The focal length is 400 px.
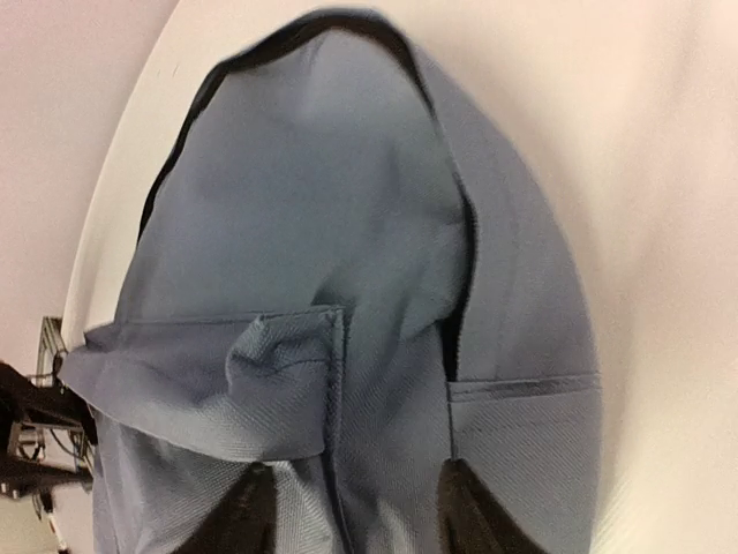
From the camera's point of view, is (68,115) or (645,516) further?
(68,115)

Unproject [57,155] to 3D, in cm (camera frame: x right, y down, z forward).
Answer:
(-50.9, -20.6, 51.0)

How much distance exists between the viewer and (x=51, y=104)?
0.464 meters

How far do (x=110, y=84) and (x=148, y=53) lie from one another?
0.085 m

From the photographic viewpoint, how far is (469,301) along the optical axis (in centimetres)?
13.6

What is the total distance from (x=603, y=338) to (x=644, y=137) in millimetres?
109

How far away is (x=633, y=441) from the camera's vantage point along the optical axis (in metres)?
0.155

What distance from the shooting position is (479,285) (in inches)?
5.38

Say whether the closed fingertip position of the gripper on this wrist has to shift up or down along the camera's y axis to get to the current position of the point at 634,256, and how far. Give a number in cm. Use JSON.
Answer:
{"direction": "up", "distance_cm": 6.2}

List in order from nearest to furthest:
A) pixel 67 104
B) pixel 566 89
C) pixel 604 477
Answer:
pixel 604 477 < pixel 566 89 < pixel 67 104

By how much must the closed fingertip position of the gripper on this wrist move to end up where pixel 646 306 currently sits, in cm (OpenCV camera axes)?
(13.9, -3.7, 6.7)

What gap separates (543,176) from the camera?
0.197 metres

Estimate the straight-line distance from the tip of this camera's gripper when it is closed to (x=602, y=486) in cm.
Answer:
14.9

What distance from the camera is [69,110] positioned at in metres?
0.493

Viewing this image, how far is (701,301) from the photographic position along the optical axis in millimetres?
144

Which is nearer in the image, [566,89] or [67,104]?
[566,89]

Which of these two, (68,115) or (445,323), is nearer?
(445,323)

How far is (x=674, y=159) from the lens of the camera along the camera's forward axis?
157mm

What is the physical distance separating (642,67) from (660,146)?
2.02 inches

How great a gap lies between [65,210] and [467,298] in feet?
2.345

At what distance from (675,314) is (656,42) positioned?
158mm

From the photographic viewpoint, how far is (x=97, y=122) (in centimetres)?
53.9

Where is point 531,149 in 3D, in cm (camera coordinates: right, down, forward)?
(9.6, -7.2, 20.2)

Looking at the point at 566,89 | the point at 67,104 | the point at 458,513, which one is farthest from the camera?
the point at 67,104

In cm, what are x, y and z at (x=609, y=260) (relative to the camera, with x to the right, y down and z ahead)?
(12.6, -0.9, 17.4)

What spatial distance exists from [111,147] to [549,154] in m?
0.660

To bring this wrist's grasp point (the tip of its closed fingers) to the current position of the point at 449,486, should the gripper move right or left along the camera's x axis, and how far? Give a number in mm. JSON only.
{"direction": "right", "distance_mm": 19}
